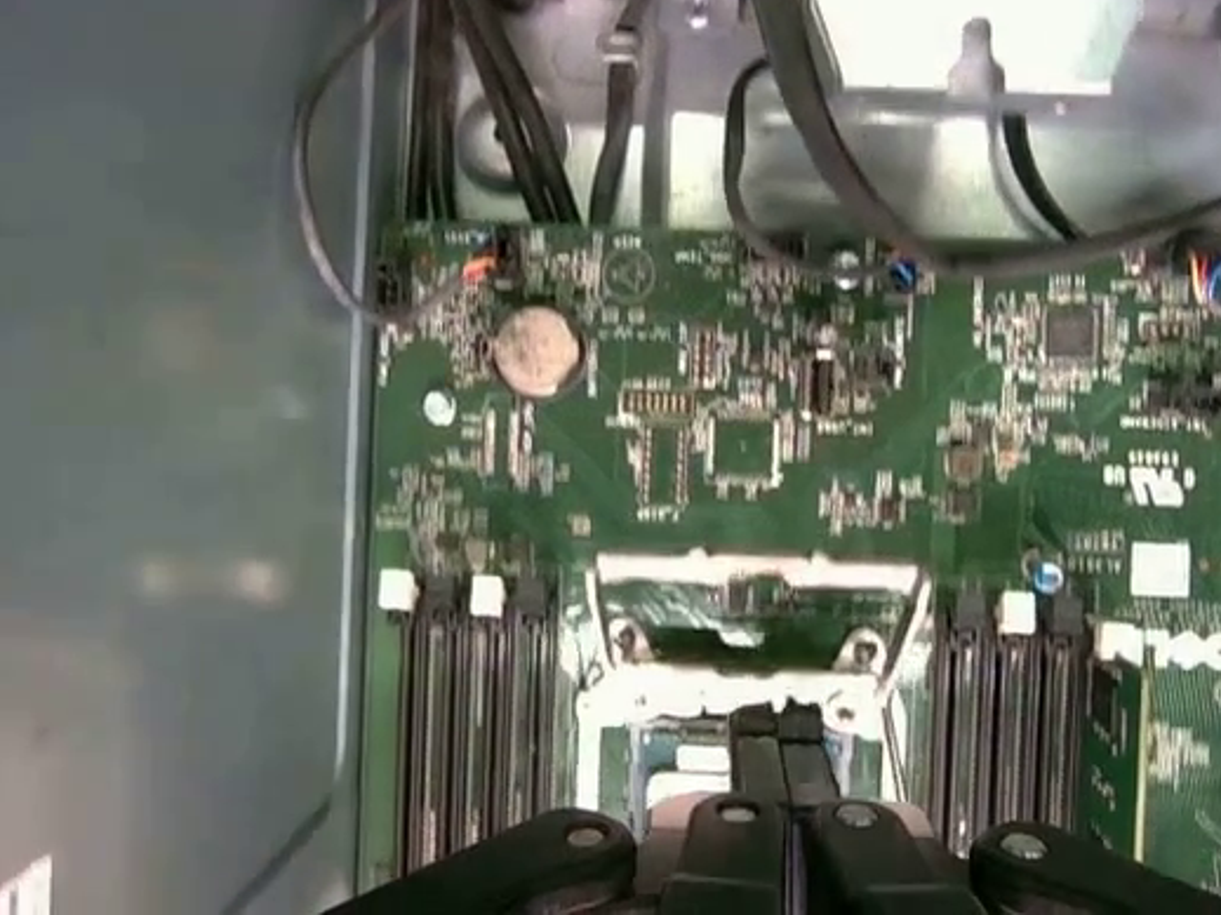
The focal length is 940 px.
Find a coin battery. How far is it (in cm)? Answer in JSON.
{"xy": [535, 354], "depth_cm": 21.5}
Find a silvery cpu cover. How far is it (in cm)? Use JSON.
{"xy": [730, 570], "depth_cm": 21.8}
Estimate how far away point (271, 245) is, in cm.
17.8
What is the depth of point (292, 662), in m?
0.192
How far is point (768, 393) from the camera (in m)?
0.217
